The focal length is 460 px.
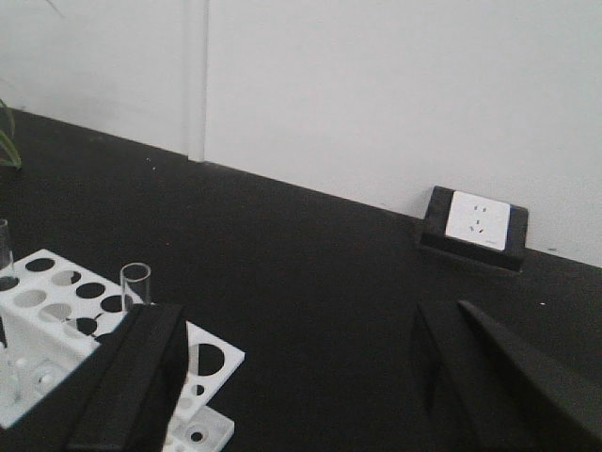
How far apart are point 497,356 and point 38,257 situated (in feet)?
1.389

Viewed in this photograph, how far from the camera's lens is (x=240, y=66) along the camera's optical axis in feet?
2.572

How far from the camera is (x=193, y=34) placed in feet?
2.569

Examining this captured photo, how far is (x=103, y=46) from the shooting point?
848mm

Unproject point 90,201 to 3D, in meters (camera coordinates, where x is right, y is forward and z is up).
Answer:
(-0.312, 0.694, 0.015)

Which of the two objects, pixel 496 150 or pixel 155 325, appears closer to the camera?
pixel 155 325

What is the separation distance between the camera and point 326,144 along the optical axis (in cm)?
79.5

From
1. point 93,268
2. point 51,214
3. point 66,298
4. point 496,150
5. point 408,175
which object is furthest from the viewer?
point 408,175

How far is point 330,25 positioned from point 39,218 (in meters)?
0.502

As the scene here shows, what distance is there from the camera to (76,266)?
41.1cm

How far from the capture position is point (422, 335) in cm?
11.0

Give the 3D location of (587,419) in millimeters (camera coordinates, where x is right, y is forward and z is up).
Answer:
(42, 68, -30)

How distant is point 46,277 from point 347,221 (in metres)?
0.464

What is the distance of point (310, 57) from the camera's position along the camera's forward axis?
741 mm

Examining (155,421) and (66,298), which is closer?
(155,421)

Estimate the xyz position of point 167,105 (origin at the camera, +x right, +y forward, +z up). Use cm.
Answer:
(-24.5, 86.0, 19.5)

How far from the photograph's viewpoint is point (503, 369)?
0.294 ft

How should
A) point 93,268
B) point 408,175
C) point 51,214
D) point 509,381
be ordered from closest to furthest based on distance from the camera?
point 509,381
point 93,268
point 51,214
point 408,175

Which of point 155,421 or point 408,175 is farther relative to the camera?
point 408,175

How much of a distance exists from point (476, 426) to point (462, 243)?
654mm

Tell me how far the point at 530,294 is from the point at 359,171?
0.321 meters

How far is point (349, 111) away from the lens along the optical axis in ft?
2.488

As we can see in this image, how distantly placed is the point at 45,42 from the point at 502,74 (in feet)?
2.649
